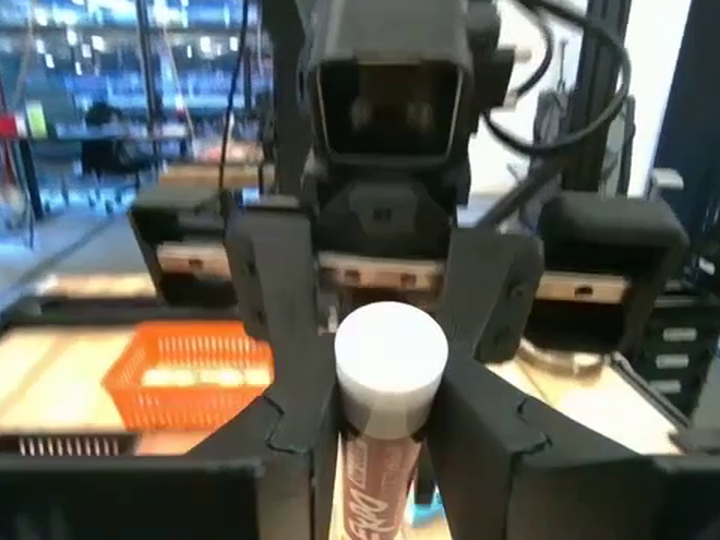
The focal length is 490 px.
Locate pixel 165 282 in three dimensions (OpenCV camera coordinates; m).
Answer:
(-0.079, 0.005, 0.193)

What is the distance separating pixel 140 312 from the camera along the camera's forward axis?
2.061ft

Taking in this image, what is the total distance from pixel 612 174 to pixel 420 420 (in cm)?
255.1

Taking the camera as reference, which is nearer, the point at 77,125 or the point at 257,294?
the point at 257,294

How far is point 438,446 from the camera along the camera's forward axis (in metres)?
0.088

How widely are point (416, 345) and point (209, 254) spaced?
11.5cm

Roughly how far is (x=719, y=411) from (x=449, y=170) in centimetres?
223.6

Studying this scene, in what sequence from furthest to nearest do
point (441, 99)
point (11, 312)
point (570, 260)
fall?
1. point (11, 312)
2. point (570, 260)
3. point (441, 99)

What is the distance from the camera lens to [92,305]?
646 millimetres

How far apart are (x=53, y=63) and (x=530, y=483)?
472.0 cm

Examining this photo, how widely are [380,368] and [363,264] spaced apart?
94 mm

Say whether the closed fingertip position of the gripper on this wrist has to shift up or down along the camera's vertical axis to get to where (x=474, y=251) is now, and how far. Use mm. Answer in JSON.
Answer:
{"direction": "up", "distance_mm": 26}

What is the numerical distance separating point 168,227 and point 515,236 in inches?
4.77

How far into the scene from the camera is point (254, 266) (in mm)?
156

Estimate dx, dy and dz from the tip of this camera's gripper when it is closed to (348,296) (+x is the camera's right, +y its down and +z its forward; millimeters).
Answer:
(-9, -10, 73)

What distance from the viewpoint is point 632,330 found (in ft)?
0.577

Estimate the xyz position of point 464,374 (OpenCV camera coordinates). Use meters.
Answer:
(0.018, 0.018, 0.084)

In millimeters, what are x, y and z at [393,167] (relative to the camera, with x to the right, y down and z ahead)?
(12, -36, 170)

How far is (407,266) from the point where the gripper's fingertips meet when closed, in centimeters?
6.8

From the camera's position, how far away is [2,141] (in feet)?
12.384

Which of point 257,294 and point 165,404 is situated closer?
point 257,294

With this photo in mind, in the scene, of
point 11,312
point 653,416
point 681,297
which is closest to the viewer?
point 653,416

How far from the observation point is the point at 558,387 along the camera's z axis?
0.512 m

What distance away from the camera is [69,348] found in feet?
1.842

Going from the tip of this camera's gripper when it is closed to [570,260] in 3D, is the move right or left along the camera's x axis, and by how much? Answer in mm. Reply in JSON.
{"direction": "right", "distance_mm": 69}

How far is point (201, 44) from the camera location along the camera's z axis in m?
3.818
